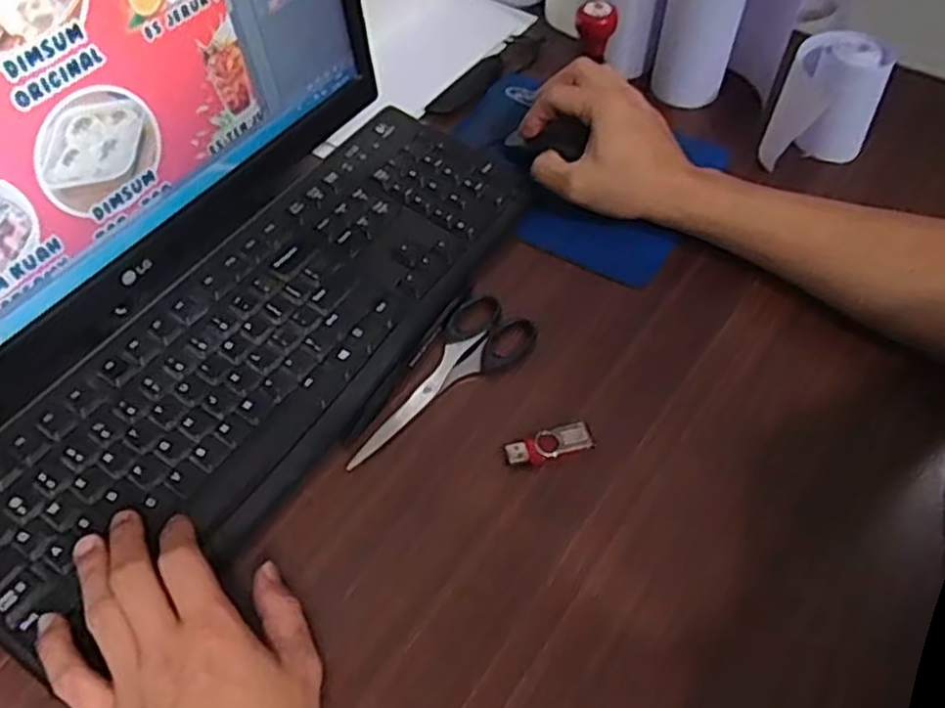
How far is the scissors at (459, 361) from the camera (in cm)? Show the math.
Edges: (347, 463), (535, 341)
Real span across the line of sight ≈ 14.4 cm
Apparent span = sqrt((535 - 347)^2 + (463 - 341)^2) = 224 px
Focal length ≈ 760 px
Distance from the camera = focal length * real span / apparent span = 760 * 14.4 / 224 = 48.9 cm
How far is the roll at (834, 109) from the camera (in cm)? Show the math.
Edges: (828, 31), (772, 170)
Real span across the line of sight ≈ 11.8 cm
Apparent span = sqrt((828 - 772)^2 + (170 - 31)^2) = 150 px
Distance from the camera = focal length * real span / apparent span = 760 * 11.8 / 150 = 59.8 cm
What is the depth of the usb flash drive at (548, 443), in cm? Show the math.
Edges: (504, 458), (590, 432)
Real span across the line of sight ≈ 5.4 cm
Apparent span = sqrt((590 - 504)^2 + (458 - 432)^2) = 90 px
Distance from the camera = focal length * real span / apparent span = 760 * 5.4 / 90 = 45.6 cm
